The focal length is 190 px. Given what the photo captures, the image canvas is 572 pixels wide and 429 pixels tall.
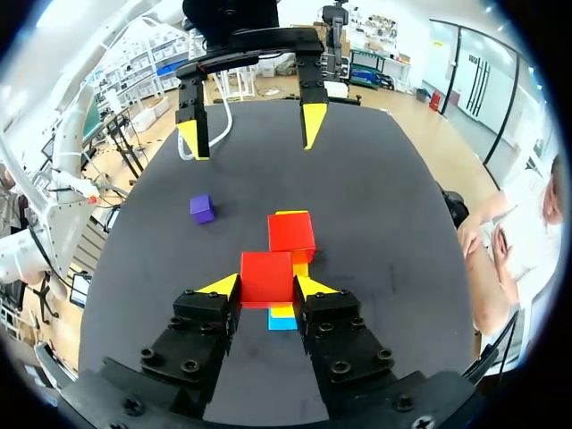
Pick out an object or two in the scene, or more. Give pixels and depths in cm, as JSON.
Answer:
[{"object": "red cube", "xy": [264, 278], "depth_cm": 9.6}]

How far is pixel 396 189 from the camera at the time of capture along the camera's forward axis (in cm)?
29.7

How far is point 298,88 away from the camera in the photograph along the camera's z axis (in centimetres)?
268.5

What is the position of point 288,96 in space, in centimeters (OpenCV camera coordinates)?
(21.4, -164.3, 242.8)

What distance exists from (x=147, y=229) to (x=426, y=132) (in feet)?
10.453

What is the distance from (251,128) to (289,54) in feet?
12.527

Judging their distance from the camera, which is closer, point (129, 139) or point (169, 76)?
point (129, 139)

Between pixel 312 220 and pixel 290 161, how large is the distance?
0.442 ft

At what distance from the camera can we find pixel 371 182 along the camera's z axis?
0.309 metres

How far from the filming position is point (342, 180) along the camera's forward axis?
1.036 feet

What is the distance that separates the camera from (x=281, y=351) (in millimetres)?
167

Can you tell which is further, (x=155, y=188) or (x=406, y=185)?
(x=155, y=188)

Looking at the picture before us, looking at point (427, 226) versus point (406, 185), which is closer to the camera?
point (427, 226)

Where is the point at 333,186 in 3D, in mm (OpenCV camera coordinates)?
(102, -36, 308)

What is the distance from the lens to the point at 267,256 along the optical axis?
0.342 feet

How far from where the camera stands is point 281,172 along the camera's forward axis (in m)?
0.333

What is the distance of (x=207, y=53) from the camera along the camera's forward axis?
0.124 meters

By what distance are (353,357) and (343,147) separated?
0.396m
